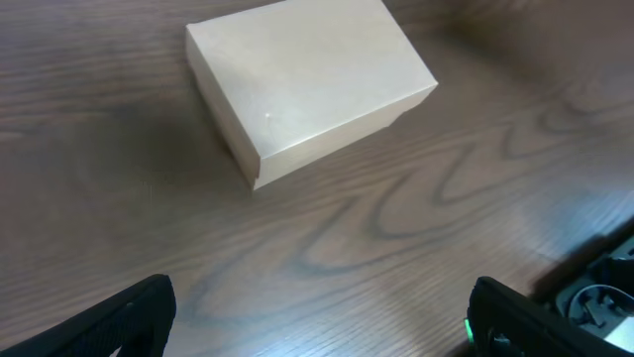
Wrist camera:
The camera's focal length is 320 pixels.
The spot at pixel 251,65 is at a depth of 26.7 cm.
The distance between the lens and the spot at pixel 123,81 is 34.2 cm.
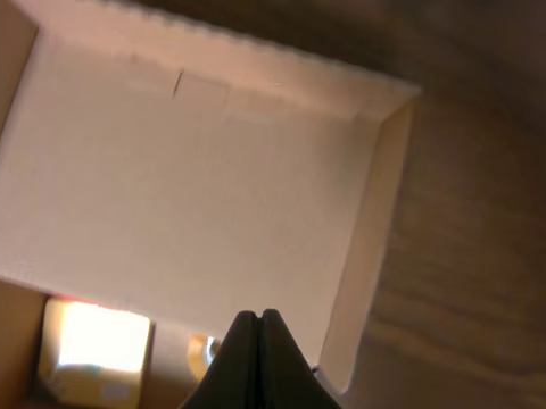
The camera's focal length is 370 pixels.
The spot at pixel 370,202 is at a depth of 18.8 cm.
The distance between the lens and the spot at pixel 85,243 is 18.4 cm.
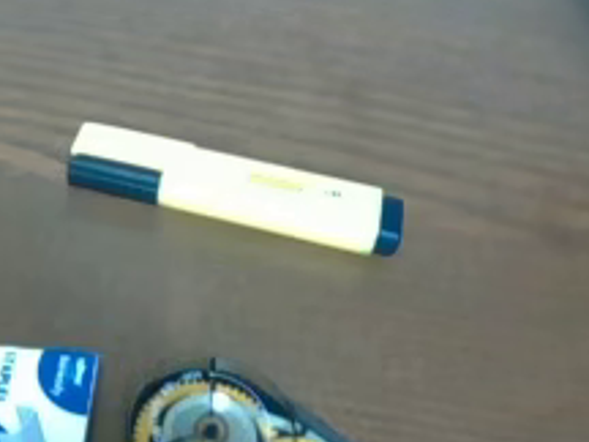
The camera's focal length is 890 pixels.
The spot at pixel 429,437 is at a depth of 26.8 cm.
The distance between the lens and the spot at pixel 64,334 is 26.5 cm.
